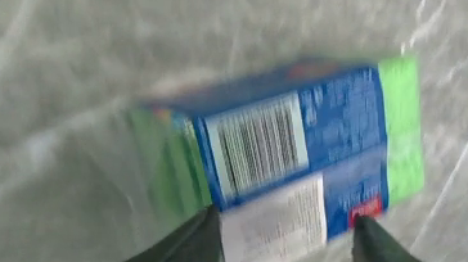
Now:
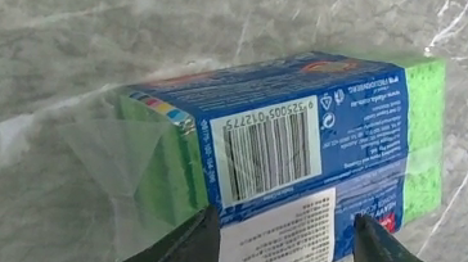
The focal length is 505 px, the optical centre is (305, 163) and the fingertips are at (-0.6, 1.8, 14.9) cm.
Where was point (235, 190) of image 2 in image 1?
[232, 182]
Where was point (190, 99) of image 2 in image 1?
[189, 105]
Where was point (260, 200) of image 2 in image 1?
[255, 189]
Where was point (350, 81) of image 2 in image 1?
[328, 78]
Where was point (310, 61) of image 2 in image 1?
[295, 64]
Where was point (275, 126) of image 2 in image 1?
[263, 123]
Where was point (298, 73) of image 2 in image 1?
[283, 76]
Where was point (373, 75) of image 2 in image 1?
[349, 71]
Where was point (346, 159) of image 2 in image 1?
[330, 148]
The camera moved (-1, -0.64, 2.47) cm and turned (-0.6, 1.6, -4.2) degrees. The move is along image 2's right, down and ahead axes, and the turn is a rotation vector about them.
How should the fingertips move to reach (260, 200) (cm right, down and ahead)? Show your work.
Same point in image 1: (255, 189)
Lens distortion: small
Corrected for the turn = (255, 189) rotated by (0.6, -1.6, 4.2) degrees = (239, 180)
Parallax in x = 239 - 260 = -21 px
Pixels from centre = 239 - 305 = -66 px
Depth = (focal length * move right - pixels from centre * move ahead) / parallax = (505 * (-1) - (-66) * 2.47) / (-21) = (-505 - (-163.02)) / (-21) = -341.98 / (-21) = 16.3 cm
Right of the camera = (x - centre x) * depth / focal length = (260 - 305) * 16.3 / 505 = -1.5 cm
Down from the camera = (y - centre y) * depth / focal length = (200 - 163) * 16.3 / 505 = 1.2 cm
From the fingertips = (right, down, depth) - fingertips = (-1.5, 1.2, 16.3) - (-0.6, 1.8, 14.9) = (-0.9, -0.6, 1.4) cm
Is that point where the fingertips would close? maybe
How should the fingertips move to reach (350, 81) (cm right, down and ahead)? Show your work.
Same point in image 1: (328, 78)
Lens distortion: small
Corrected for the turn = (328, 78) rotated by (0.6, -1.6, 4.2) degrees = (320, 74)
Parallax in x = 320 - 350 = -30 px
Pixels from centre = 320 - 305 = 15 px
Depth = (focal length * move right - pixels from centre * move ahead) / parallax = (505 * (-1) - 15 * 2.47) / (-30) = (-505 - 37.05) / (-30) = -542.05 / (-30) = 18.1 cm
Right of the camera = (x - centre x) * depth / focal length = (350 - 305) * 18.1 / 505 = 1.6 cm
Down from the camera = (y - centre y) * depth / focal length = (81 - 163) * 18.1 / 505 = -2.9 cm
From the fingertips = (right, down, depth) - fingertips = (1.6, -2.9, 18.1) - (-0.6, 1.8, 14.9) = (2.2, -4.7, 3.2) cm
Is that point where the fingertips would close? no
